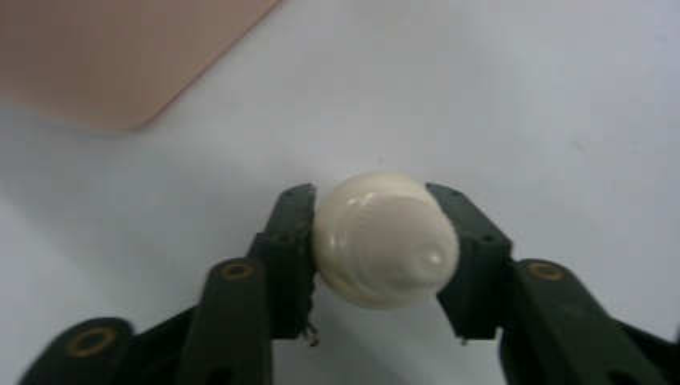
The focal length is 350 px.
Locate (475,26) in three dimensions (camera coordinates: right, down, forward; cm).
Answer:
(5.2, -6.3, 13.2)

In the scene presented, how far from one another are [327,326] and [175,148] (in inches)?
3.33

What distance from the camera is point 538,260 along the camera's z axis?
72 millimetres

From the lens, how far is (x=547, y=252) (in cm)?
12.8

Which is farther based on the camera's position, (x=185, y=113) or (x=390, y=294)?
(x=185, y=113)

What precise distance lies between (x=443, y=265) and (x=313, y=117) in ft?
0.254

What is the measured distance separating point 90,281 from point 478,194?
14.3 cm

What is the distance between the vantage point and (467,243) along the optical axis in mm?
75

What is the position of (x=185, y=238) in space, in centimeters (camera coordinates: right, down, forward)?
(-5.5, 1.7, 12.5)

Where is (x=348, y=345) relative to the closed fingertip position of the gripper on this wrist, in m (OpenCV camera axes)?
(-0.005, 0.048, 0.012)

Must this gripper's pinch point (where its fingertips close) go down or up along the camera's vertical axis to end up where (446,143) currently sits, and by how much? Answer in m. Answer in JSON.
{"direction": "up", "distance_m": 0.025}

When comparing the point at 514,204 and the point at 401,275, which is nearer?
the point at 401,275

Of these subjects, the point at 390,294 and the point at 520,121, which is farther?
the point at 520,121

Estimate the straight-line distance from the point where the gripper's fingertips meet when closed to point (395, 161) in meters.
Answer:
0.027

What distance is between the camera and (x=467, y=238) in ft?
0.248

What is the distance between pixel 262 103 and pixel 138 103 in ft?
0.147

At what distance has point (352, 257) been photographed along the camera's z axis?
7.5 centimetres

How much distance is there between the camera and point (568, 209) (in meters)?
0.129

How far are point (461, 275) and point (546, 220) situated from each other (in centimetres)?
7.2

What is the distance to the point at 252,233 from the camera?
125 millimetres

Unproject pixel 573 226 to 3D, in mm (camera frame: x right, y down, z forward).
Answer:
(87, 13, 129)

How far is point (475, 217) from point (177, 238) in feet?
0.329

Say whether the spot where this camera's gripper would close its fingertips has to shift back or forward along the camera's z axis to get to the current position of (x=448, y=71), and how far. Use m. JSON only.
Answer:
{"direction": "forward", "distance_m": 0.019}

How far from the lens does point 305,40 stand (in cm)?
13.0

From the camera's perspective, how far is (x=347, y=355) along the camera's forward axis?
0.124m
